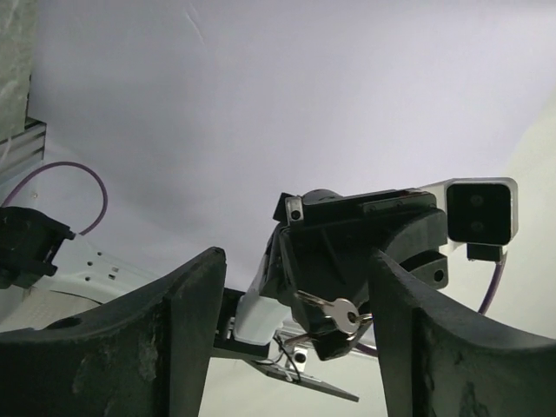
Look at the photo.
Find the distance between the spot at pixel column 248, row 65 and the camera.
approx. 0.65 m
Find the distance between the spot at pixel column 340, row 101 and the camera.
approx. 0.68 m
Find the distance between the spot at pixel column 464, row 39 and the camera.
approx. 0.64 m
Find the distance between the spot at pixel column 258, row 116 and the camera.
approx. 0.69 m
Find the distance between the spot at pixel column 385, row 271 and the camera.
approx. 0.11 m
